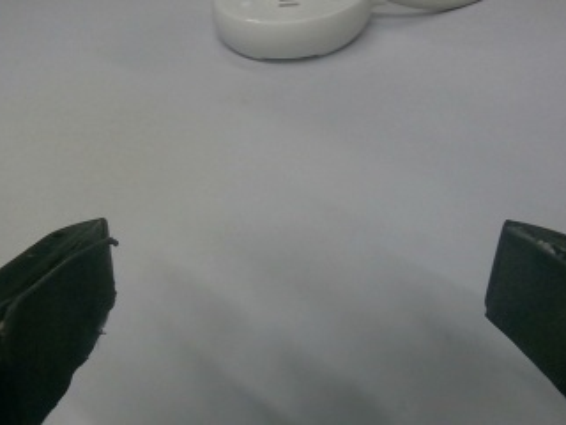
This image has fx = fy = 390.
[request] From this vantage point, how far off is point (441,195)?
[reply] 18.5cm.
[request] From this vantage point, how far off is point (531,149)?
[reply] 20.1cm.
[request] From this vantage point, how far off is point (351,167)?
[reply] 20.0cm.
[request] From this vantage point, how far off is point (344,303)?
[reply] 15.2cm.
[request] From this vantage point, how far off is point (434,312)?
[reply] 14.8cm.
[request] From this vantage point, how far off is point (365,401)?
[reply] 12.9cm.
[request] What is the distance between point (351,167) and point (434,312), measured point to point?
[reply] 8.3cm.
